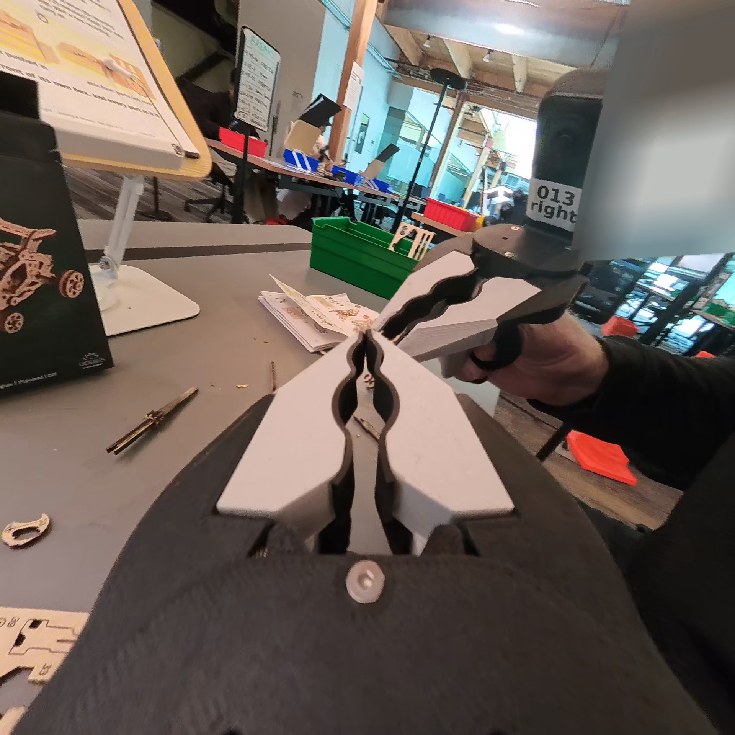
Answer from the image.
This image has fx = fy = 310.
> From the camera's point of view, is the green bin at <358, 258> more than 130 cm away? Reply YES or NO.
NO
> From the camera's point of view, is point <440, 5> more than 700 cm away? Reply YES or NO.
NO
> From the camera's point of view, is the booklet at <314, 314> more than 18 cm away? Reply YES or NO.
YES
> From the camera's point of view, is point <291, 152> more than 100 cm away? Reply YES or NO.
YES
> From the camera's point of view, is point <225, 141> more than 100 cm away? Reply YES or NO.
YES
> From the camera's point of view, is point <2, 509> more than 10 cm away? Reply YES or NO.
YES
